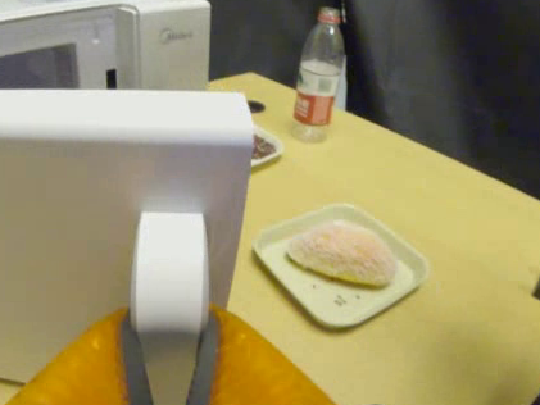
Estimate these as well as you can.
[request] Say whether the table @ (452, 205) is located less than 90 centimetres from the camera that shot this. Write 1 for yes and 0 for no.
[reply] 1
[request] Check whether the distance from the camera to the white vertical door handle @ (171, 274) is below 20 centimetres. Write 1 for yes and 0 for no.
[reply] 1
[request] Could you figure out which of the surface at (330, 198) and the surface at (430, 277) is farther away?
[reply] the surface at (330, 198)
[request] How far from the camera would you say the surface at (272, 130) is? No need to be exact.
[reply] 70 centimetres
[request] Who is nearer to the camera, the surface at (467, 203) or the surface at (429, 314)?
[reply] the surface at (429, 314)
